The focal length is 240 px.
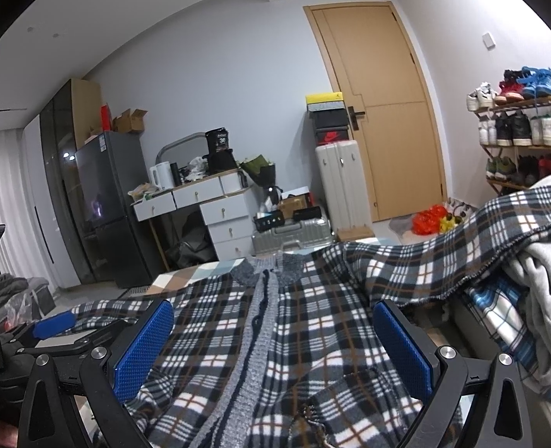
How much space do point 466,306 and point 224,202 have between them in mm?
1539

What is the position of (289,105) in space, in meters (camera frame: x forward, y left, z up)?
(1.787, -0.115, 0.970)

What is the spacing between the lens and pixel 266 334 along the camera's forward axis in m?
0.345

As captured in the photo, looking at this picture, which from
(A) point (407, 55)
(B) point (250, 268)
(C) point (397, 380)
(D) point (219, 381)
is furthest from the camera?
(A) point (407, 55)

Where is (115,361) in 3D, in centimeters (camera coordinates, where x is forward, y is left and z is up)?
(6.0, 5.7, -4.8)

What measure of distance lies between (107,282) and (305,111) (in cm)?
264.1

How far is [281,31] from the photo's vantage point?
1.581 m

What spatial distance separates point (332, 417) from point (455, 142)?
84.80 inches

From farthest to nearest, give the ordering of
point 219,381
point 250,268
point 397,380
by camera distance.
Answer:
point 250,268
point 219,381
point 397,380

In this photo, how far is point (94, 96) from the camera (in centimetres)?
176.1

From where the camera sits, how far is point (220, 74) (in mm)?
1757

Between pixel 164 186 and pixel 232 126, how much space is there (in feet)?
2.500

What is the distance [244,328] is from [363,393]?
23.5 cm

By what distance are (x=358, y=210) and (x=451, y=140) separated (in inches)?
46.08

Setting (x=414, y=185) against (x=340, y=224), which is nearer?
(x=340, y=224)

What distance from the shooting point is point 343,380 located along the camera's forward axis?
233mm

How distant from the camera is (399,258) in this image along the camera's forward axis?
1.286ft

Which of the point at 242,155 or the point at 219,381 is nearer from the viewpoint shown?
the point at 219,381

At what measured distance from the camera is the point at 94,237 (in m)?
1.920

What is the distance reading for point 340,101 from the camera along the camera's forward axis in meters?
1.394

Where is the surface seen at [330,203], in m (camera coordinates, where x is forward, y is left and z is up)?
(1.496, -0.351, 0.134)

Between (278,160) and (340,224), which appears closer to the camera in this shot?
(340,224)

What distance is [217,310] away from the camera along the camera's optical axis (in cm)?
47.0
